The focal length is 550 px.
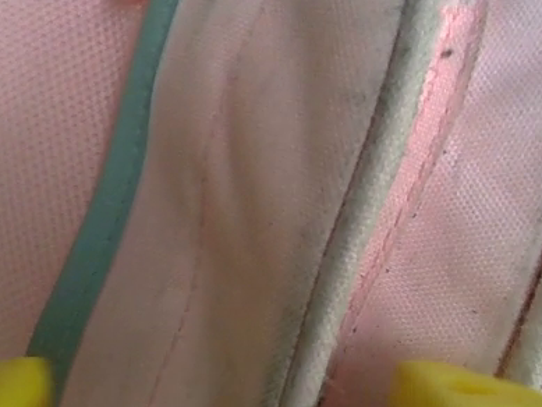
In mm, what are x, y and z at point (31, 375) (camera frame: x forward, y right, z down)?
(82, -37, 27)

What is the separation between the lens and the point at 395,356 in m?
0.100

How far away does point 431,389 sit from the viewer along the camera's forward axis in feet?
0.272

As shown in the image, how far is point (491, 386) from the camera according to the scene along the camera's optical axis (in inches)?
3.31

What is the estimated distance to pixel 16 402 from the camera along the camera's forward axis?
0.248 ft

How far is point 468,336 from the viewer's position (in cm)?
10.1

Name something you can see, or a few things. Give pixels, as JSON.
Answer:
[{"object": "bag", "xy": [16, 128]}]

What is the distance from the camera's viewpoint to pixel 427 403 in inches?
3.29

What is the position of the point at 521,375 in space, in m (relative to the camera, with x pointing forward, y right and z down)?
(0.099, 0.042, 0.029)

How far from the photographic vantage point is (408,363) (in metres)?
0.092

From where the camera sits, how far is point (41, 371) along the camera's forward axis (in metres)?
0.086
